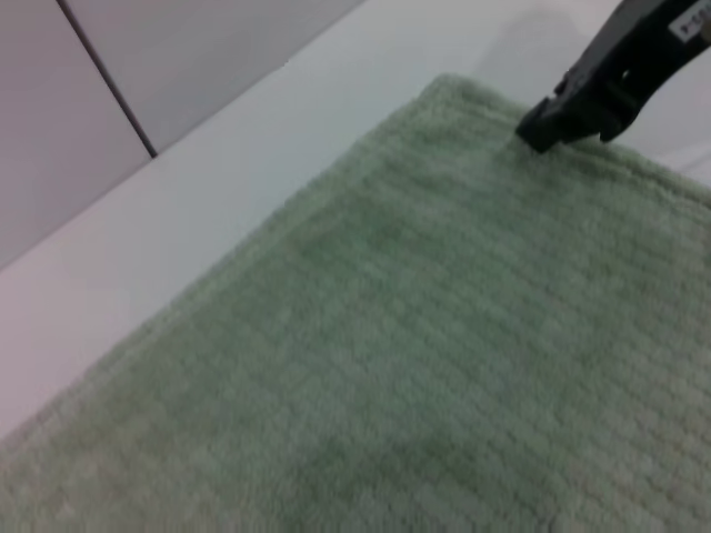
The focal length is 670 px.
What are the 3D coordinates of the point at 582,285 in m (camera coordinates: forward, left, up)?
(0.312, -0.108, -0.008)

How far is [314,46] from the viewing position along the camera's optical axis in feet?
1.498

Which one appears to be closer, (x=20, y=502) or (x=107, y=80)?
(x=20, y=502)

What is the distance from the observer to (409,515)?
10.54 inches

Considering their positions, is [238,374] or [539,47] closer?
[238,374]

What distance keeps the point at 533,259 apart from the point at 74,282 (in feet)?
0.808

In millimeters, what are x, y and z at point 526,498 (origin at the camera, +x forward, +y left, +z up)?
(264, -69, -89)

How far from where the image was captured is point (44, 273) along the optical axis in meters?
0.387

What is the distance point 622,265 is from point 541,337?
53mm

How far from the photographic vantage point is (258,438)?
297 millimetres

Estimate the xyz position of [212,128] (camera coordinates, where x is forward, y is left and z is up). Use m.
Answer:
(0.431, 0.086, 0.090)

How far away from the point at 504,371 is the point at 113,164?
26.0 centimetres

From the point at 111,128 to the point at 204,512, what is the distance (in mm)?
228

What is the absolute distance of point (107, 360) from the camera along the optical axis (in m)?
0.338

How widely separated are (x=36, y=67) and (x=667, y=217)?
0.319 metres

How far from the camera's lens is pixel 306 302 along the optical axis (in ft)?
1.098

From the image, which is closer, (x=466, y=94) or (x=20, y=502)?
(x=20, y=502)

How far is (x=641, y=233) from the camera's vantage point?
32.0 centimetres

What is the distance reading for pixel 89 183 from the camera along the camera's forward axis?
0.404m

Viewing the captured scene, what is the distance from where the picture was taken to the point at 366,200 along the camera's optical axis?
1.197 feet
